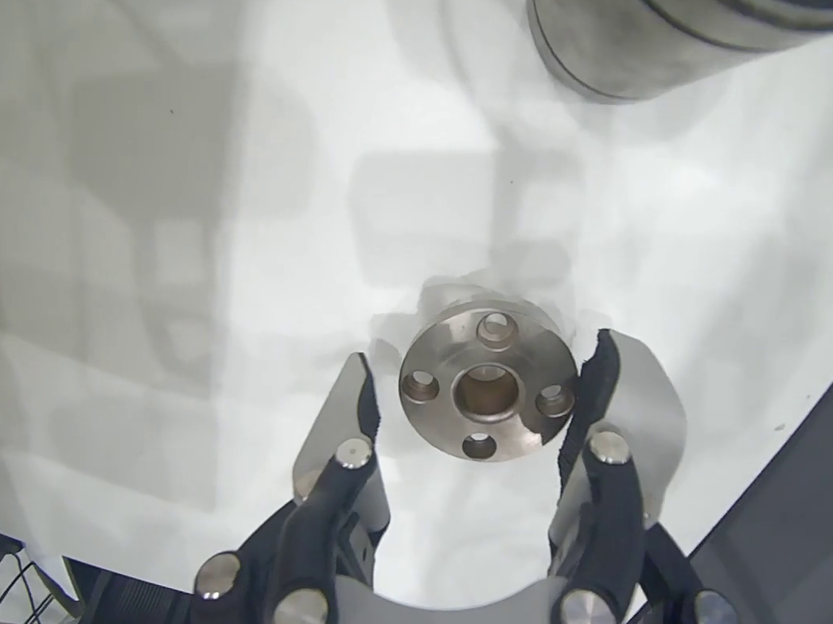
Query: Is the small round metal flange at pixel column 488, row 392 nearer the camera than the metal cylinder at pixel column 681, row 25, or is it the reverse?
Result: the metal cylinder
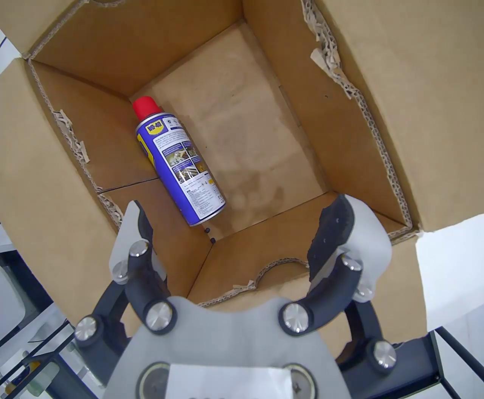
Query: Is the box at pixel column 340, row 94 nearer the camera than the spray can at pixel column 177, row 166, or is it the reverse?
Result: the box
